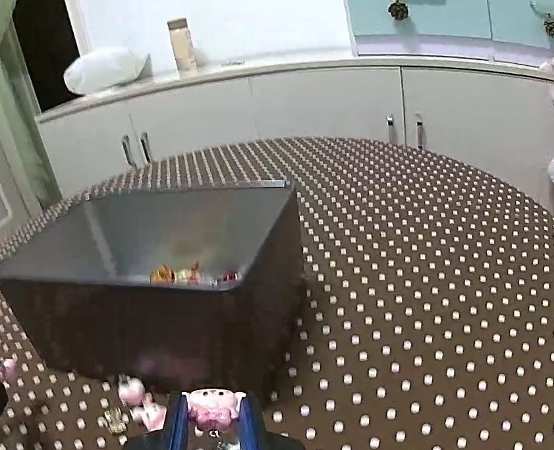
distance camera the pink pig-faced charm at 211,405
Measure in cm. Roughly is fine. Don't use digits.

Eleven centimetres

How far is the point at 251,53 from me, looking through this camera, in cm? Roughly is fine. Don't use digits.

One hundred thirty-nine centimetres

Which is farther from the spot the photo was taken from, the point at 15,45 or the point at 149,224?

The point at 15,45

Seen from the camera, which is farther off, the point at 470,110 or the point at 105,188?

The point at 470,110

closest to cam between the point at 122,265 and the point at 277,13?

The point at 122,265

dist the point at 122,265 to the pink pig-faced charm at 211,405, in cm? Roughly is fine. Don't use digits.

Eighteen centimetres

